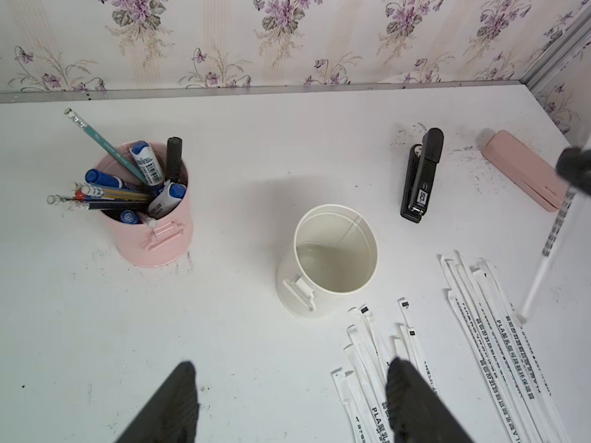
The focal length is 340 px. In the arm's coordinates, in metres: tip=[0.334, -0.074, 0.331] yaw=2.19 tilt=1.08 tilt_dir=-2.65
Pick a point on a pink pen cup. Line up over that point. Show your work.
Pink pen cup: pixel (159, 239)
Going straight down, the gripper lands at: (229, 416)
Offset right in the picture ~ -0.092 m
Offset up in the picture ~ 0.141 m
Picture right, in the arm's axes = (cos(yaw), sin(yaw)) = (cos(2.19), sin(2.19)) = (-0.580, 0.814)
Picture up, in the arm's axes = (-sin(yaw), cos(yaw)) = (-0.814, -0.580)
Move = offset right * picture right + offset up * picture up = -0.092 * (-0.580, 0.814) + 0.141 * (-0.814, -0.580) = (-0.061, -0.157) m
Goal = tip + move = (0.334, -0.074) + (-0.061, -0.157) = (0.273, -0.231) m
Length of the move = sqrt((-0.061)**2 + (-0.157)**2) = 0.168 m
Lined up to begin with (within 0.02 m)? 0.168 >= 0.02, so no
